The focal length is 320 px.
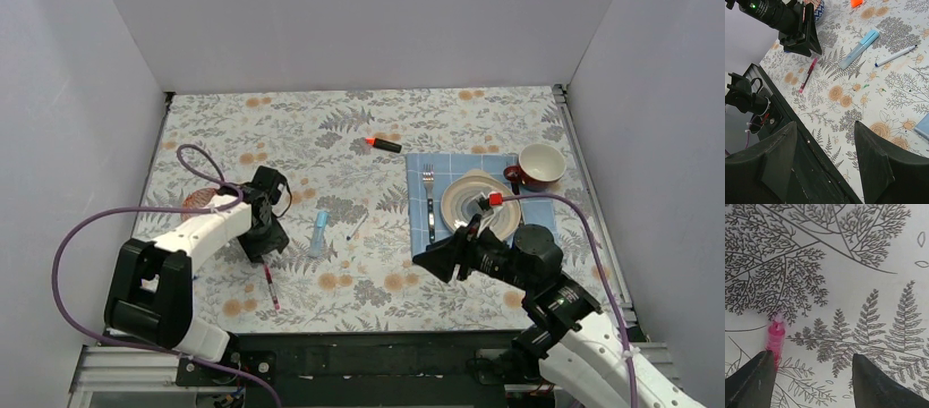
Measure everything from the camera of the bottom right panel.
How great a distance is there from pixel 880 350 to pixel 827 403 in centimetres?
5.2

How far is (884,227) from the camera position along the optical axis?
0.143m

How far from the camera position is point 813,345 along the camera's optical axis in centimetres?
17.7

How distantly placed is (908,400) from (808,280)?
3.29 inches

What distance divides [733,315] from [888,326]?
8.2cm

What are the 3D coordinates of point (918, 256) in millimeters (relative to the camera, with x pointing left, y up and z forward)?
(-42, 23, 151)

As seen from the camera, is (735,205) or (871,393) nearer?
(871,393)

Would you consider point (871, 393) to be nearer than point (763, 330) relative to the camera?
Yes

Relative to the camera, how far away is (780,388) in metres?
0.194

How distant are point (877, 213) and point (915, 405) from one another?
8.6cm

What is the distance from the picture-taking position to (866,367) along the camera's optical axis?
120mm

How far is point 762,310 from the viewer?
0.165 meters

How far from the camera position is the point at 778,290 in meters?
0.159

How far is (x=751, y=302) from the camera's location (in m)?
0.162

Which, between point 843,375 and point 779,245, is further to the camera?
point 843,375

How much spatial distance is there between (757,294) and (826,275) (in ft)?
0.118

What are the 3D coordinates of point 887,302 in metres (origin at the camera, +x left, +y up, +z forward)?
(-0.030, 0.002, 0.163)

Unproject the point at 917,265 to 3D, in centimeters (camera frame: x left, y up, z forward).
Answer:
(-4.2, 1.9, 15.3)

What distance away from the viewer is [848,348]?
17.8cm

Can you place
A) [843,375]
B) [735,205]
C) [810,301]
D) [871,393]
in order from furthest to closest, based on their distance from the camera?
[843,375], [810,301], [735,205], [871,393]

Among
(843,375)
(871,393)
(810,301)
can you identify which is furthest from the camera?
(843,375)

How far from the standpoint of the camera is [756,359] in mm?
130

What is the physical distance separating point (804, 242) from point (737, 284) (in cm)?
4.0
